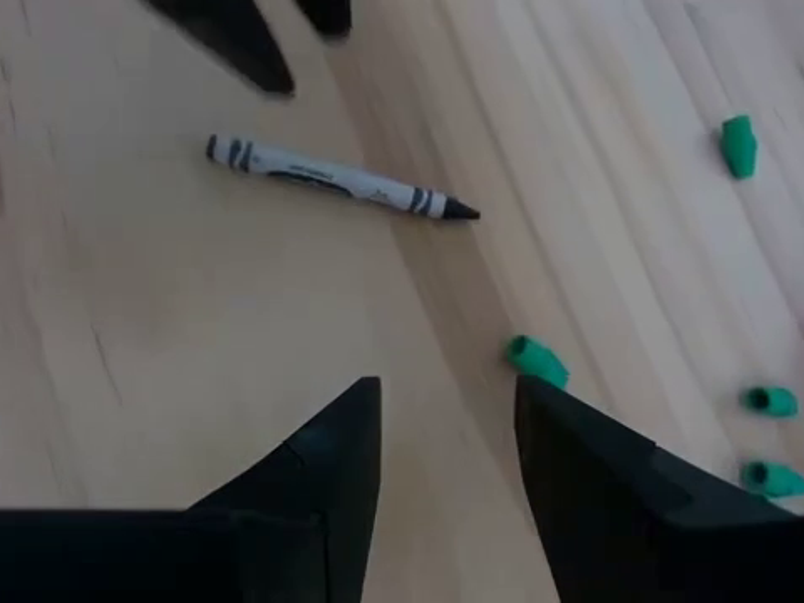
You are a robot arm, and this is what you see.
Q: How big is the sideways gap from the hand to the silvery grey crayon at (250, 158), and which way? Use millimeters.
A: About 58 mm to the left, I think.
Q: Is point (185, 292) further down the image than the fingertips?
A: No.
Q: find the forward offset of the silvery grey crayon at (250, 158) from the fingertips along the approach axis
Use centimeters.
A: 8.4 cm forward.
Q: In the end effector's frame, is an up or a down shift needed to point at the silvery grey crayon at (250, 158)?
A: Move up.
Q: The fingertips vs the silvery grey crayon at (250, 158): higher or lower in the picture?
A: The fingertips are lower in the picture.
